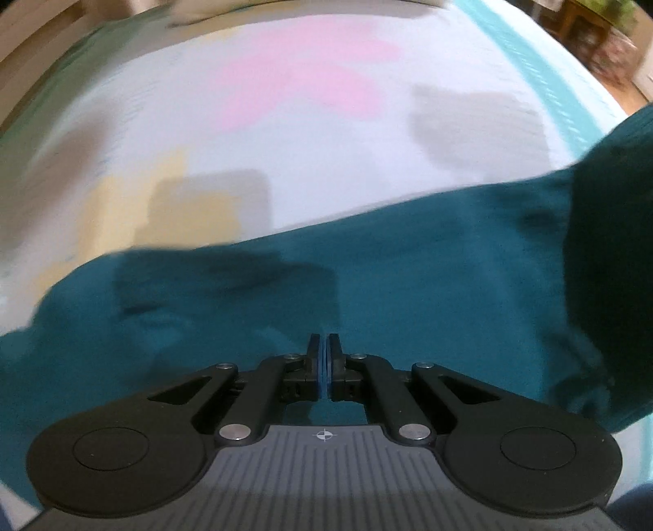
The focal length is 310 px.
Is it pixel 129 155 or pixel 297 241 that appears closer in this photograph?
pixel 297 241

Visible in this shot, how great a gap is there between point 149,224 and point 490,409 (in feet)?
0.76

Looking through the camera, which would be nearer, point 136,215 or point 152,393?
point 152,393

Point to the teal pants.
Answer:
(408, 261)

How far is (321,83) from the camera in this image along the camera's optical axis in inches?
9.64

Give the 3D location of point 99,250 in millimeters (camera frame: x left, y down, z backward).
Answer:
(180, -20, -192)

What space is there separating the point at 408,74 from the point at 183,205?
0.791ft

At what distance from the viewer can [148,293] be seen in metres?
0.16

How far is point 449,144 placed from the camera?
213 millimetres

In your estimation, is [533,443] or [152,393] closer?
[533,443]

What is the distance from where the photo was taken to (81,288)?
16.4 centimetres

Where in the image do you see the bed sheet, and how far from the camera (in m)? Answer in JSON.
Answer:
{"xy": [326, 135], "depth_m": 0.217}

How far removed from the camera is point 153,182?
21.2 cm

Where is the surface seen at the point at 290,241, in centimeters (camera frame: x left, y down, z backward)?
(2.1, -1.8, -16.5)

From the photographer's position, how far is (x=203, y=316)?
159 millimetres

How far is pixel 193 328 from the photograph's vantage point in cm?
15.7

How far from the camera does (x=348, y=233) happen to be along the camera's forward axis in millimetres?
166

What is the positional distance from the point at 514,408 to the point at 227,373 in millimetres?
83

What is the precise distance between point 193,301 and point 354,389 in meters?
0.11
